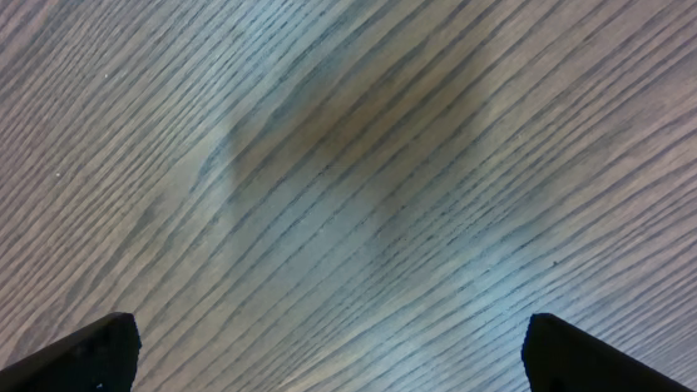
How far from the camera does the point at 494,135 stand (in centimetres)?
19.0

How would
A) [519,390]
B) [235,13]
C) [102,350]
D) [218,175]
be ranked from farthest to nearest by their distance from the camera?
[519,390] > [218,175] > [235,13] > [102,350]

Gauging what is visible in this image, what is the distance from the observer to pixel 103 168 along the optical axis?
191 mm

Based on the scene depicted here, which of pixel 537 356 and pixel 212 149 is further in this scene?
pixel 212 149

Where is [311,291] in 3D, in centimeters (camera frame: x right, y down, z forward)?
(-2.0, 4.9, 21.2)

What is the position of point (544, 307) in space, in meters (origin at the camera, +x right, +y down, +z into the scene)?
(0.101, 0.058, 0.217)

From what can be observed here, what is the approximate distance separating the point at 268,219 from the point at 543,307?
0.149 m

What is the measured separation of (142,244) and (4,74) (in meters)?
0.101

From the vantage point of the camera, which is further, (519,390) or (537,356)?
(519,390)

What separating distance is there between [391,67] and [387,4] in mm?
26

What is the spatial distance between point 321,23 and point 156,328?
0.592 feet

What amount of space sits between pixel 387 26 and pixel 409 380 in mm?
184

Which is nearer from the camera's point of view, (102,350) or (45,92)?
(102,350)

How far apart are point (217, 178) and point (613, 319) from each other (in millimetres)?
216

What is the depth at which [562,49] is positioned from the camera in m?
0.179

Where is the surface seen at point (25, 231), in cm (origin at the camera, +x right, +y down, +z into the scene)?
(-16.7, 1.8, 20.0)

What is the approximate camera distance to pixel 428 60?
179 mm

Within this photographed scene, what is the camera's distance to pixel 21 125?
0.184 m

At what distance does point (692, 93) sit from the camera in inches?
7.32

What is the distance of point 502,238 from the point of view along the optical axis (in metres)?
0.205

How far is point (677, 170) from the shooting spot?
0.644 ft

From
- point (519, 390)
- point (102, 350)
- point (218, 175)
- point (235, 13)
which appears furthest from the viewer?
point (519, 390)

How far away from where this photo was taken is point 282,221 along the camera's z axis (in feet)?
0.657
